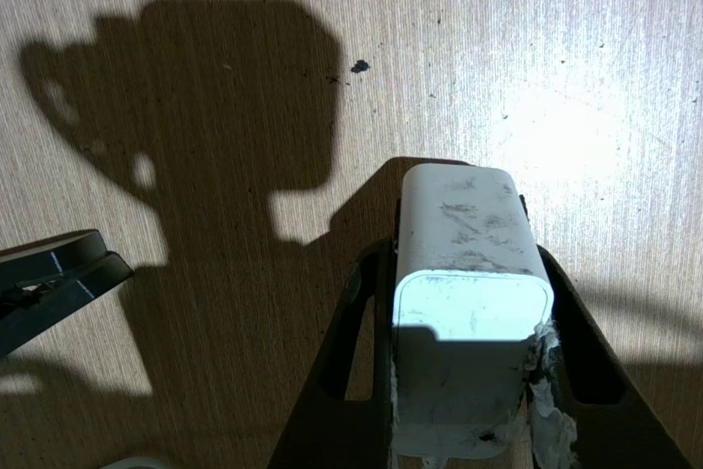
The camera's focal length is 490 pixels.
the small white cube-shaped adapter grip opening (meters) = 0.031
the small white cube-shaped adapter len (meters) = 0.070
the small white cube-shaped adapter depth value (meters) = 0.093
